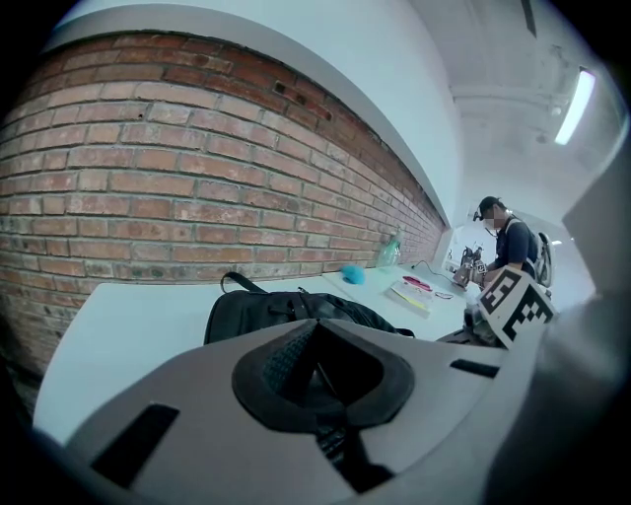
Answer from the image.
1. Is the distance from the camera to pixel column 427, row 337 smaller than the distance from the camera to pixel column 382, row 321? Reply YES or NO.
NO
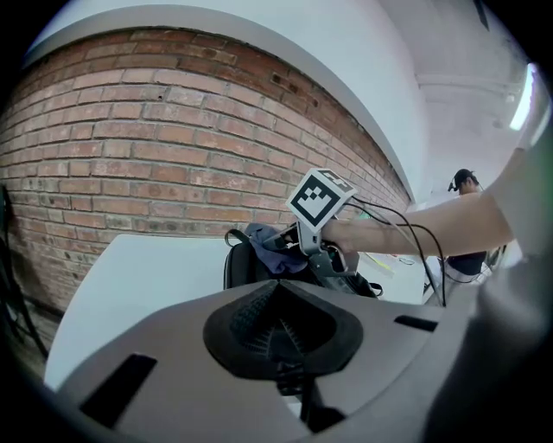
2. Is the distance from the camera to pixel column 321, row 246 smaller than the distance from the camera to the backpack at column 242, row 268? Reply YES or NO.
YES
